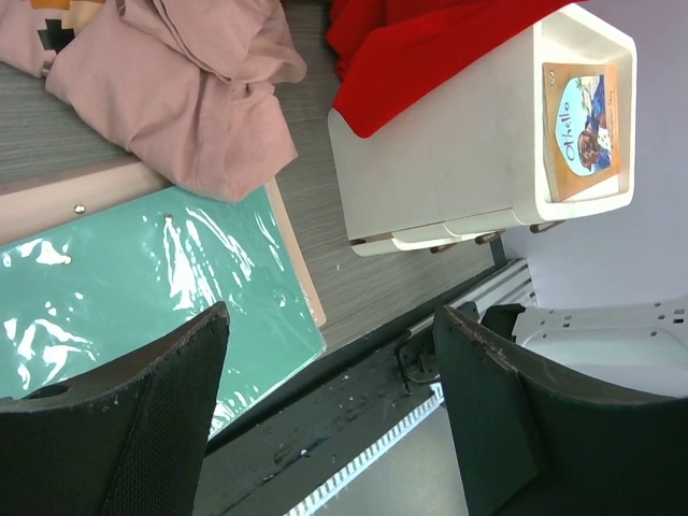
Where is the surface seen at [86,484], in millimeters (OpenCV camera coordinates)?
(-40, 34, 64)

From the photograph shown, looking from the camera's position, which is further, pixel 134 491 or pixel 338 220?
pixel 338 220

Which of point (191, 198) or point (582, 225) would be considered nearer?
point (191, 198)

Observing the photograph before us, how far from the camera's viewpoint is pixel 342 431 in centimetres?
51.5

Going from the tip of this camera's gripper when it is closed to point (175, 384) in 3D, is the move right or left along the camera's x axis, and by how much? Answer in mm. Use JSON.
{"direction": "left", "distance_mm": 37}

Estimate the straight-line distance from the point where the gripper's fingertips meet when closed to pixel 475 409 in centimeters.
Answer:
6.0

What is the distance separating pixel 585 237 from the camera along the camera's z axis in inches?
29.76

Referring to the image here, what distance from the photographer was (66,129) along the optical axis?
1.179 feet

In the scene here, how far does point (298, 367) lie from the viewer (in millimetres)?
479

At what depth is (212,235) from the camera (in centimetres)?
41.0

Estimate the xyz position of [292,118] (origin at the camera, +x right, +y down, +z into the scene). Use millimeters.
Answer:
(-64, -173, 514)

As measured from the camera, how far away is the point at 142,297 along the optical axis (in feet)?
1.202

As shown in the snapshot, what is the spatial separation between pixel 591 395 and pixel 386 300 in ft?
1.711

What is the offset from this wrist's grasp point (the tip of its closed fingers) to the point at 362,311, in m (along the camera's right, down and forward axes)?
(0.027, 0.049, 0.410)

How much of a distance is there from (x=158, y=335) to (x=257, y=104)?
0.252 metres

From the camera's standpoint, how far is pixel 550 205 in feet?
1.246

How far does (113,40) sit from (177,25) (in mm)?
57

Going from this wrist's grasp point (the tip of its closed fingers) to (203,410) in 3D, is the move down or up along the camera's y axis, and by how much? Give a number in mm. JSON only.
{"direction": "down", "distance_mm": 24}

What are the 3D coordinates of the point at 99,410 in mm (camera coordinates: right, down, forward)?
(-39, 24, 67)

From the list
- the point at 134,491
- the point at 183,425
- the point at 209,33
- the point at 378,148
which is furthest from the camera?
the point at 378,148

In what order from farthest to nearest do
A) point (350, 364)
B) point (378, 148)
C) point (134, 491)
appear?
point (350, 364), point (378, 148), point (134, 491)

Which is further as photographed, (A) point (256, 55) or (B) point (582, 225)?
(B) point (582, 225)

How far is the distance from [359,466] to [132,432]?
19.94 inches

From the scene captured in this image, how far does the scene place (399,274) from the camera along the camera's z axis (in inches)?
23.98

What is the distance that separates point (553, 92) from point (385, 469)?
0.484 m

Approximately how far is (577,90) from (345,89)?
0.243 m

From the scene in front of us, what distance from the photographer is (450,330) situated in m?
0.127
